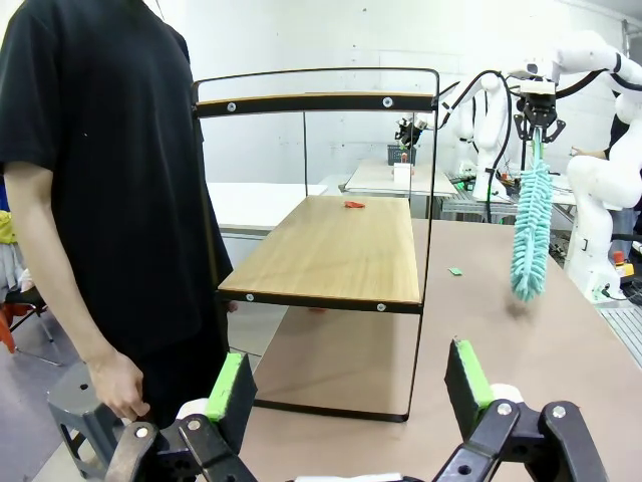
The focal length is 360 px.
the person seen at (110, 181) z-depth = 421 mm
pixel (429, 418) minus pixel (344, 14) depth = -2617 mm
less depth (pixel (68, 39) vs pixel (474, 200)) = pixel (68, 39)
